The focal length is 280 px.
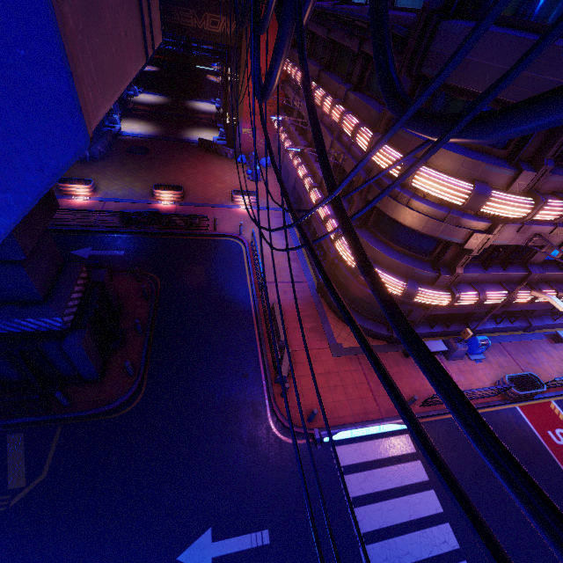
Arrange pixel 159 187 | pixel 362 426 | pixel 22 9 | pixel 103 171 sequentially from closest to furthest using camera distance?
pixel 22 9 < pixel 362 426 < pixel 159 187 < pixel 103 171

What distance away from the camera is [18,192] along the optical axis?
3.97 metres

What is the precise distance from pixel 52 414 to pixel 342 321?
45.8ft

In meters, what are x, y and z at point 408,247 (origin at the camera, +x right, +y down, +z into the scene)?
(5.79, -1.54, 12.83)

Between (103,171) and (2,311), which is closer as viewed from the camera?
(2,311)

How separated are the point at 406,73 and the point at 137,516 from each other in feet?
58.3

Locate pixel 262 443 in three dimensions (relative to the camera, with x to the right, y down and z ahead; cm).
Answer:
(-77, 663, 1150)

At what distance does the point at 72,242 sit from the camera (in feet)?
58.0

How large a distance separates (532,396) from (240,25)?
67.5ft

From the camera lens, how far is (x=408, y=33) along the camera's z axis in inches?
390

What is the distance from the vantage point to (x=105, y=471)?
998cm

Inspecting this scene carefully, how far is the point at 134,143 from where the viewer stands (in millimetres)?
28766

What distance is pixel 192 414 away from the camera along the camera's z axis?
1181 centimetres

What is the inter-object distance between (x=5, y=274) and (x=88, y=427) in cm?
636

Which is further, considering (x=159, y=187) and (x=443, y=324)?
(x=159, y=187)

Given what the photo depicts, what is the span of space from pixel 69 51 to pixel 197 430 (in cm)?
1200

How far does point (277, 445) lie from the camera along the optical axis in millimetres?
11547

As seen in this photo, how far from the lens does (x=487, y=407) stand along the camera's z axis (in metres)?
14.5

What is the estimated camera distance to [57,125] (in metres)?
3.51

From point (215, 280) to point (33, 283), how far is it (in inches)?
370

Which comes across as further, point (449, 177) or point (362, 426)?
point (362, 426)

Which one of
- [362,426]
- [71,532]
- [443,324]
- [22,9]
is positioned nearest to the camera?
[22,9]

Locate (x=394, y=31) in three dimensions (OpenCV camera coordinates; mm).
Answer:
(3925, -8689, 9773)
